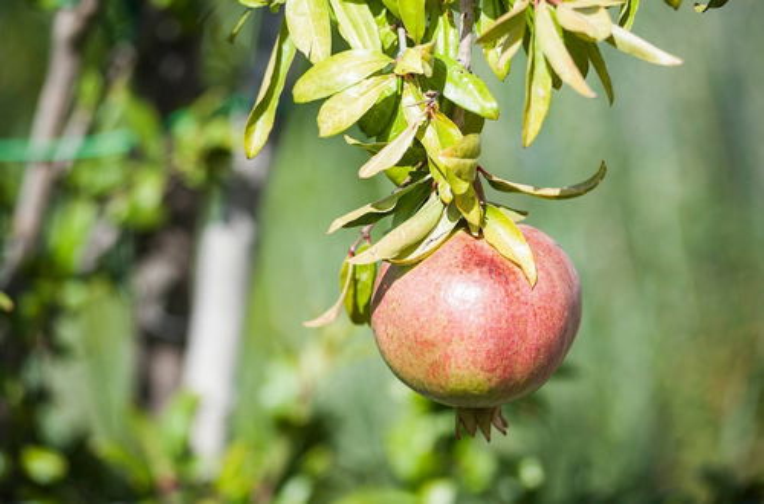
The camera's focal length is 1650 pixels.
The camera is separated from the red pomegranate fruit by 64.2cm.
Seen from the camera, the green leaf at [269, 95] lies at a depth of 68.0cm.
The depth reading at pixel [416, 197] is 68.1cm.
